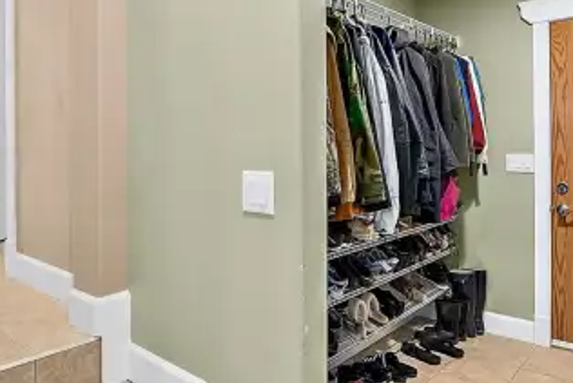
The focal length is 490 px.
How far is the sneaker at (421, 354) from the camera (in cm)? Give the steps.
Edge pixels: (401, 345), (440, 361)
Real span parallel to the image plane ~ 25.5 cm
Span in the image = sqrt((440 - 401)**2 + (361 - 345)**2) = 42 px
Distance from the camera = focal length * real span / span in the image = 490 * 25.5 / 42 = 297.5 cm
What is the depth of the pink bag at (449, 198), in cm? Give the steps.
Edge pixels: (452, 175), (446, 221)
Real span parallel to the image plane ~ 26.3 cm
Span in the image = sqrt((452 - 446)**2 + (221 - 175)**2) = 46 px
Distance from the camera = focal length * real span / span in the image = 490 * 26.3 / 46 = 280.2 cm
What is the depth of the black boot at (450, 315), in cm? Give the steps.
Edge pixels: (454, 299), (454, 336)
Real span parallel to the image plane ~ 23.9 cm
Span in the image = 336 - 299 = 37 px
Distance from the camera = focal length * real span / span in the image = 490 * 23.9 / 37 = 316.5 cm
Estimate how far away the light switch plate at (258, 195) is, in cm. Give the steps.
Edge pixels: (258, 170), (258, 214)
Real span parallel to the image plane ~ 11.6 cm
Span in the image = 214 - 170 = 44 px
Distance from the camera = focal length * real span / span in the image = 490 * 11.6 / 44 = 129.2 cm
